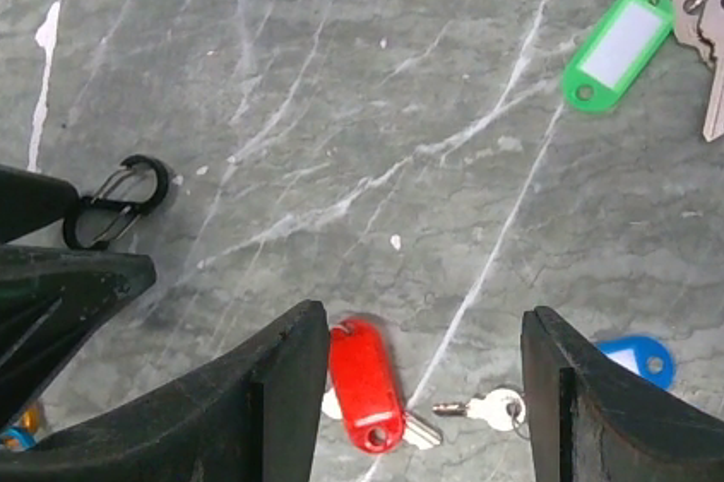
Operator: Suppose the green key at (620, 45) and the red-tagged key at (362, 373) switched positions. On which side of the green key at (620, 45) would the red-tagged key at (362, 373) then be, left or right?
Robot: right
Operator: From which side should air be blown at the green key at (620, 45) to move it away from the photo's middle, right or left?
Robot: left
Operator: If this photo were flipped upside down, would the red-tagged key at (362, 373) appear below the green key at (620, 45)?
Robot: no
